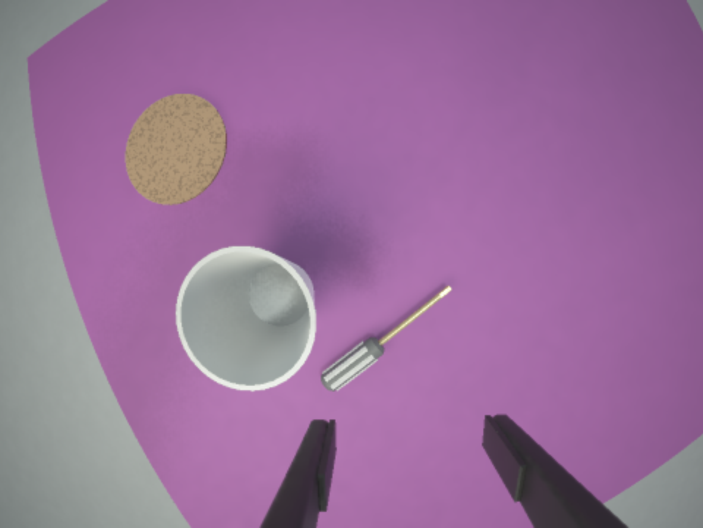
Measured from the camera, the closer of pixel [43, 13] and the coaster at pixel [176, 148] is the coaster at pixel [176, 148].
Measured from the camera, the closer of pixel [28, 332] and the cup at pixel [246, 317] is the cup at pixel [246, 317].
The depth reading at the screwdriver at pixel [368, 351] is 12.2 in.
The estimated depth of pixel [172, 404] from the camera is 13.1 in.
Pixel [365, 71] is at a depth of 12.5 in.
